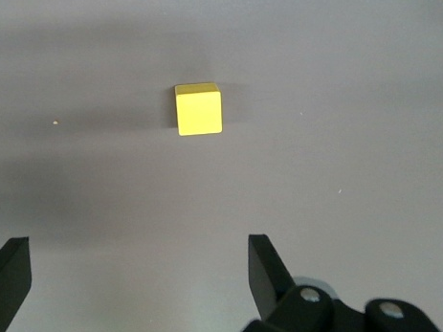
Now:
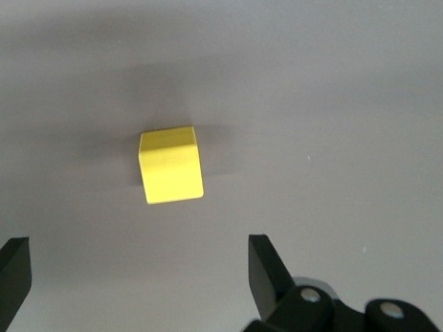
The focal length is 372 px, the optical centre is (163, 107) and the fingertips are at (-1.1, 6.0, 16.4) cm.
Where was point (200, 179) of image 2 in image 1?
[220, 117]
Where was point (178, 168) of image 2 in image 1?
[204, 108]
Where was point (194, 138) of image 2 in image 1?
[217, 87]
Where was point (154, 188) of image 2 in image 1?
[185, 123]
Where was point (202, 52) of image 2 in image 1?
[225, 25]
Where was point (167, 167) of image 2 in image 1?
[196, 107]
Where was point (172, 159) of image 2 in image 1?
[200, 101]
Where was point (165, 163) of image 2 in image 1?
[195, 103]
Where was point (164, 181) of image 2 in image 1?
[192, 117]
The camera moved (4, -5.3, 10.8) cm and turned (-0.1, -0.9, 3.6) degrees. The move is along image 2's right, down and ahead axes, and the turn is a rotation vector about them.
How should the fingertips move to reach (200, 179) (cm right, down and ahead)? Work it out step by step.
Same point in image 1: (220, 117)
Lens distortion: small
Without the rotation = (220, 117) rotated by (0.1, 0.9, -3.6) degrees = (226, 113)
Disparity in y = 113 − 179 = -66 px
Pixels from centre = 113 − 107 = 6 px
Depth = (focal length × move down − pixels from centre × move ahead) ÷ disparity = (372 × (-5.3) − 6 × 10.8) ÷ (-66) = (-1971.6 − 64.8) ÷ (-66) = -2036.4 ÷ (-66) = 30.9 cm
Right of the camera = (x − centre x) × depth ÷ focal length = (200 − 163) × 30.9 ÷ 372 = 3.1 cm
Down from the camera = (y − centre y) × depth ÷ focal length = (179 − 107) × 30.9 ÷ 372 = 6.0 cm
From the fingertips = (right, down, depth) − fingertips = (3.1, 6.0, 30.9) − (-1.1, 6.0, 16.4) = (4.2, 0.0, 14.5) cm
Would the fingertips close on that exact spot? no
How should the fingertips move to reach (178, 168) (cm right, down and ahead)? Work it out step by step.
Same point in image 1: (204, 108)
Lens distortion: small
Without the rotation = (204, 108) rotated by (0.1, 0.9, -3.6) degrees = (210, 105)
Disparity in y = 105 − 168 = -63 px
Pixels from centre = 105 − 107 = -2 px
Depth = (focal length × move down − pixels from centre × move ahead) ÷ disparity = (372 × (-5.3) − (-2) × 10.8) ÷ (-63) = (-1971.6 − (-21.6)) ÷ (-63) = -1950 ÷ (-63) = 31.0 cm
Right of the camera = (x − centre x) × depth ÷ focal length = (178 − 163) × 31.0 ÷ 372 = 1.2 cm
Down from the camera = (y − centre y) × depth ÷ focal length = (168 − 107) × 31.0 ÷ 372 = 5.1 cm
From the fingertips = (right, down, depth) − fingertips = (1.2, 5.1, 31.0) − (-1.1, 6.0, 16.4) = (2.3, -0.9, 14.6) cm
Would the fingertips close on that exact spot? no
